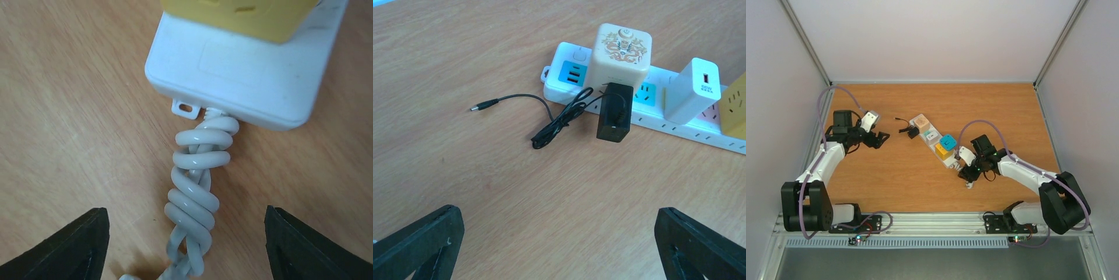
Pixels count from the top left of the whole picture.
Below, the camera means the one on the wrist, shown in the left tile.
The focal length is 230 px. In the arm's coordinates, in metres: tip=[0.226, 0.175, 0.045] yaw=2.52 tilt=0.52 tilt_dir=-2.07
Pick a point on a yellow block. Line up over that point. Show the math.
Yellow block: pixel (244, 15)
Spot straight below the gripper: (188, 208)
Error right in the picture ≈ 0.023 m
Error up in the picture ≈ 0.080 m
Picture right, in the arm's axes = (cos(yaw), sin(yaw)) = (cos(2.52), sin(2.52)) = (-0.813, 0.582)
Picture up, in the arm's axes = (-sin(yaw), cos(yaw)) = (-0.582, -0.813)
Move = error right × picture right + error up × picture up = 0.023 × (-0.813, 0.582) + 0.080 × (-0.582, -0.813) = (-0.065, -0.052) m
New position = tip + move = (0.226, 0.175) + (-0.065, -0.052) = (0.161, 0.123) m
Distance to move = √((-0.065)² + (-0.052)²) = 0.083 m
Already lined up (within 0.02 m)? 0.083 ≥ 0.02, so no
